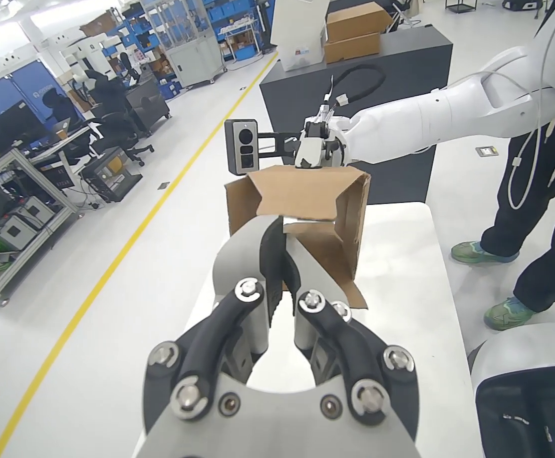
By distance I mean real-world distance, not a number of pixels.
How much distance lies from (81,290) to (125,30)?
23.865 feet

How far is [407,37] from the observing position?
94.7cm

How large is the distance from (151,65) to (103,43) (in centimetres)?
382.5

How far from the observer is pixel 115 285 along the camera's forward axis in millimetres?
1748

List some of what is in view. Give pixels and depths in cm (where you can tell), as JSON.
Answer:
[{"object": "dark cabinet", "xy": [407, 70], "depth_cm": 87.7}, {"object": "carton", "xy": [296, 191]}]

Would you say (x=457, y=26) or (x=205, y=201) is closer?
(x=205, y=201)

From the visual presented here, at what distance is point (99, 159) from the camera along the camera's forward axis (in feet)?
8.249

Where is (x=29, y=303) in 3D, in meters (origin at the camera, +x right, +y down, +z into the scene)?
(-2.138, 0.640, 1.908)

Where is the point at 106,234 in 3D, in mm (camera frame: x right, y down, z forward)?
(-1647, 49, 2265)

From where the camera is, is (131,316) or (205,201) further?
(205,201)

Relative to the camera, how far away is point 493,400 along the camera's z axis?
0.611 m

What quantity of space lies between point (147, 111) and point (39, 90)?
4055 millimetres

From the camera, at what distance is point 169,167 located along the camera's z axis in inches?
113.67

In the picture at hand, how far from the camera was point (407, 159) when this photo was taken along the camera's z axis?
1155mm

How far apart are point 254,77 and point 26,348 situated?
4.962 m

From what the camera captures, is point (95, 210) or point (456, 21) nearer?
point (95, 210)

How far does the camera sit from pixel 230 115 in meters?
3.521

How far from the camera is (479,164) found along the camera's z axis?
1566 mm
